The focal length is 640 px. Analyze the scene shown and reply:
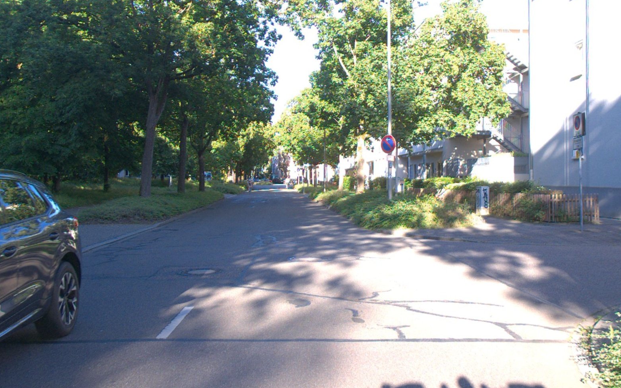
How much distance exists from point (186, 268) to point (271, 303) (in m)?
3.21

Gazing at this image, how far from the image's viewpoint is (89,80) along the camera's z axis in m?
30.1

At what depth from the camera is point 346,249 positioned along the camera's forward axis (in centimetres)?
1310

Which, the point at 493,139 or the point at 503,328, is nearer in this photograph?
the point at 503,328

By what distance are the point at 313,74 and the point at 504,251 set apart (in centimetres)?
3364

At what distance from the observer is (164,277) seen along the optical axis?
9.98 meters

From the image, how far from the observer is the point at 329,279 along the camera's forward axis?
9479 mm

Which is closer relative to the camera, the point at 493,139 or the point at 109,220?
the point at 109,220

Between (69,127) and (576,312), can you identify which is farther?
(69,127)

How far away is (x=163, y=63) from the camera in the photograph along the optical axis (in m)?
26.5

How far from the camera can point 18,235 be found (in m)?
5.33

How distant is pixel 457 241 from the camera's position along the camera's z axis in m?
14.9

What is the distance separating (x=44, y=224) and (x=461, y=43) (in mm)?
29352

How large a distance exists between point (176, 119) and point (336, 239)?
92.0 ft

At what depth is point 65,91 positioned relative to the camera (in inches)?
1213

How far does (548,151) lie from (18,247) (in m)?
26.1

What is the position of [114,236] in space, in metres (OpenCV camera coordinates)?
(-5.11, 1.05, 17.02)

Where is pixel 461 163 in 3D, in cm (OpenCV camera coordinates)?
(1089, -210, 4606)

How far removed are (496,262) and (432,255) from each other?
1.25 meters

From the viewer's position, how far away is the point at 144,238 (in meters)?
16.4

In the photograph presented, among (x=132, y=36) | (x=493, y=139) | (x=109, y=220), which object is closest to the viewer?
(x=109, y=220)

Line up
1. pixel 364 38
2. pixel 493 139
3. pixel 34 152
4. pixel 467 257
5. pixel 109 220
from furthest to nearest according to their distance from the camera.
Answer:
pixel 493 139 > pixel 364 38 > pixel 34 152 > pixel 109 220 > pixel 467 257

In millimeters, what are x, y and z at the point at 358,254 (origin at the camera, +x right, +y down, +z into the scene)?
(920, 1100, 12340)
